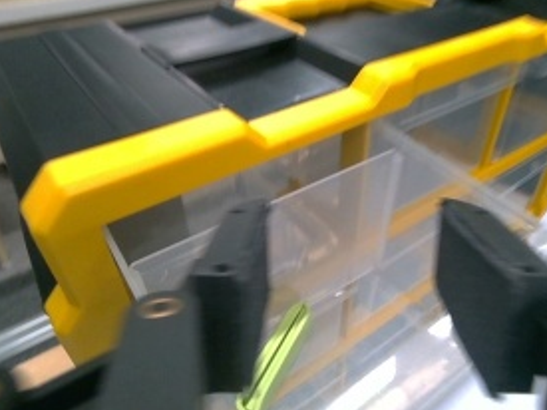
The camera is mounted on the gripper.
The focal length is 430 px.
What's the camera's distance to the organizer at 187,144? About 140 mm
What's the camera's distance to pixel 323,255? About 188 mm
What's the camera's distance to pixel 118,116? About 153 mm
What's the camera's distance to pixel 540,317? About 69 mm
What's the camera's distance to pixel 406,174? About 182 mm
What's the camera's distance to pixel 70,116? About 154 mm
